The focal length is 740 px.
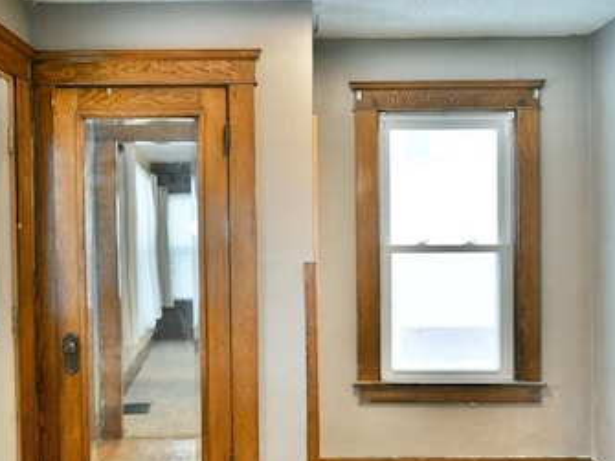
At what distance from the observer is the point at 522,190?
3.94m

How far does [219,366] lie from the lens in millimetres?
3240

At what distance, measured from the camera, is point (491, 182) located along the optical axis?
4003 millimetres

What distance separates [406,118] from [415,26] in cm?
47

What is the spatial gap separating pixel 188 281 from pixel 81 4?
1300 mm

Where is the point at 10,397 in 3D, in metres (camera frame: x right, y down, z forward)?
(-1.24, 0.69, 3.00)

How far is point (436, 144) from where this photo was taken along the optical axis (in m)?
4.01

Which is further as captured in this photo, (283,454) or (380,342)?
(380,342)

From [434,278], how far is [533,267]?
20.2 inches

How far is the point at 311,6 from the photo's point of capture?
3345mm

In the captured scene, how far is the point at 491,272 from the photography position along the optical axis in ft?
13.1

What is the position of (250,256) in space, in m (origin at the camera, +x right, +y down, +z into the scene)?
(-0.25, 0.12, 3.25)

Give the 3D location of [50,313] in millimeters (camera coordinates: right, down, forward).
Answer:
(-1142, 367, 3239)

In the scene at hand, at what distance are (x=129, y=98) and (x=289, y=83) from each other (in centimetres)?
71

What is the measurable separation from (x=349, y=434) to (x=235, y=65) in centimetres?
197

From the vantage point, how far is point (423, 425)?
154 inches

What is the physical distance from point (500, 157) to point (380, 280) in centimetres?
90

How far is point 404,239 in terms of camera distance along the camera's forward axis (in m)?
3.98

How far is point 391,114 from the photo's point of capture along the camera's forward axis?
157 inches

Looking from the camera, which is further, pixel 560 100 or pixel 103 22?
pixel 560 100

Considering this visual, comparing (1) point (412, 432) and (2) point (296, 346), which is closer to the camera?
(2) point (296, 346)
